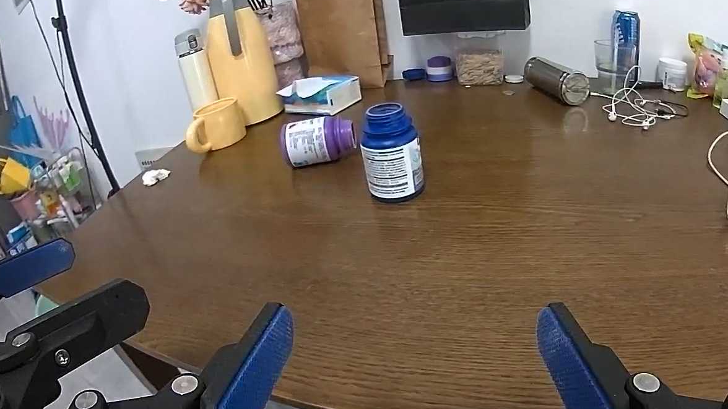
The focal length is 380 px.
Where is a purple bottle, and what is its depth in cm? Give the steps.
Position in the image: (326, 138)
Opposite edges: (313, 118), (322, 162)
Apparent size = sqrt((322 - 313)^2 + (162 - 118)^2) = 45 px
Physical size ≈ 6.1 cm
Distance = focal length * physical size / apparent size = 380 * 6.1 / 45 = 51.5 cm
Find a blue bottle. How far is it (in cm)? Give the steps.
Position in the image: (391, 150)
Opposite edges: (362, 157), (419, 147)
Apparent size = sqrt((419 - 362)^2 + (157 - 147)^2) = 58 px
Physical size ≈ 6.0 cm
Distance = focal length * physical size / apparent size = 380 * 6.0 / 58 = 39.3 cm
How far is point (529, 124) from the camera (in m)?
0.562
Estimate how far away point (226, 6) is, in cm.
57.4
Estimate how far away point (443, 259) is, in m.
0.330
